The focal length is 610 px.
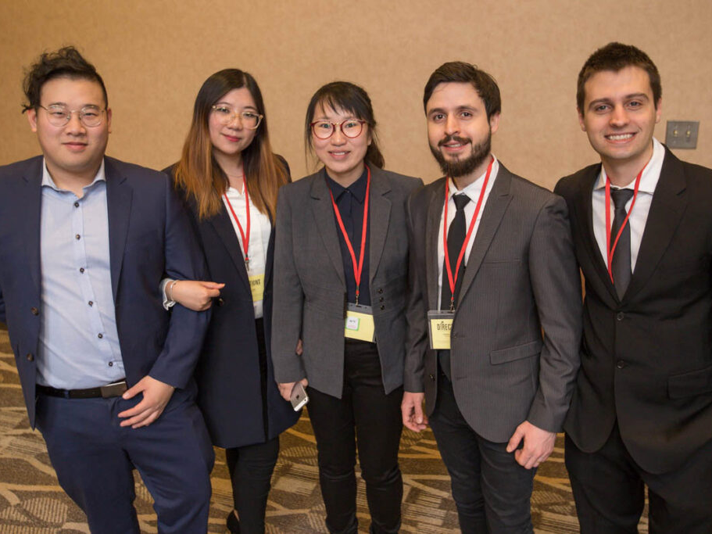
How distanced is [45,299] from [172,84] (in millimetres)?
3044

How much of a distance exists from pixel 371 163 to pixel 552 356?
897mm

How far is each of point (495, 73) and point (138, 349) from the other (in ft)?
8.90

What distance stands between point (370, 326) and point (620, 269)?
2.55 feet

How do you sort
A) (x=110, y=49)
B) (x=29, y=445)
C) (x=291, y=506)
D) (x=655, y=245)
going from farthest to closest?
(x=110, y=49) → (x=29, y=445) → (x=291, y=506) → (x=655, y=245)

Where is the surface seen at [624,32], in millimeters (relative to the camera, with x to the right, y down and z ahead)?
(1487, -1297, 3388)

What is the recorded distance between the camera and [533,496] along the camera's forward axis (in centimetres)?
277

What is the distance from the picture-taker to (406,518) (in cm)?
264

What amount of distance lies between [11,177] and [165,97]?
2878mm

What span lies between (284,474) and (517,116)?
2.42m

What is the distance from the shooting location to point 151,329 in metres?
1.88

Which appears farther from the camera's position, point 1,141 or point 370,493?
point 1,141

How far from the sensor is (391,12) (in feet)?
12.4

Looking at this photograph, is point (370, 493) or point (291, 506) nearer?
point (370, 493)

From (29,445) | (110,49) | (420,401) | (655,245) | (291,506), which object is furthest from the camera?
(110,49)

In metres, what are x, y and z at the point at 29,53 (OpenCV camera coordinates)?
(-2.60, -1.70, 4.81)

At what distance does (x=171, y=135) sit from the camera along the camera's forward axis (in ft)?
14.9

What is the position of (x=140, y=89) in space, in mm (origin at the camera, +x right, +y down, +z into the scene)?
(-1612, -1326, 4531)

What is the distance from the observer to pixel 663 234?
1.54 meters

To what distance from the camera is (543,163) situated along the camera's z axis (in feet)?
12.0

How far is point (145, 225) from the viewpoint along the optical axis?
1.84 metres

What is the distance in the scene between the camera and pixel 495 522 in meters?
1.86
